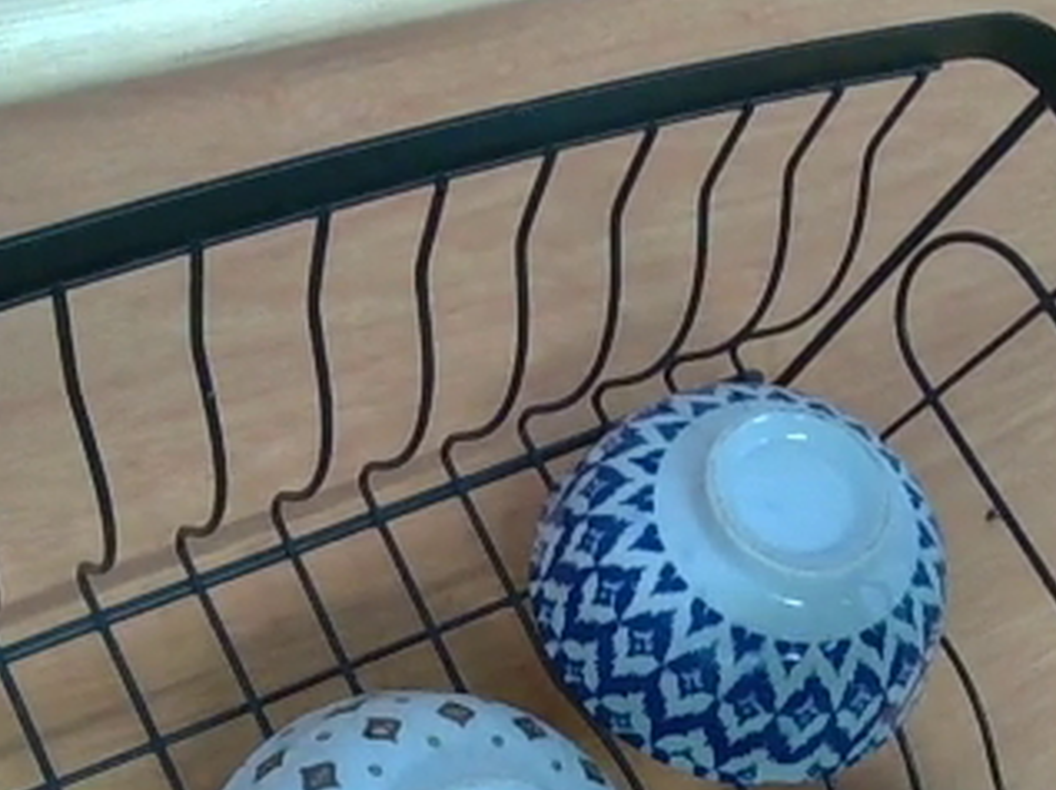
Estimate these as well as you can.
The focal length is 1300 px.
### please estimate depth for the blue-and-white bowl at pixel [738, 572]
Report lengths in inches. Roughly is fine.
Roughly 13 in.

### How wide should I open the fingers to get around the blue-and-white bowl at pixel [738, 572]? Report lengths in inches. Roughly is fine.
Roughly 4 in.

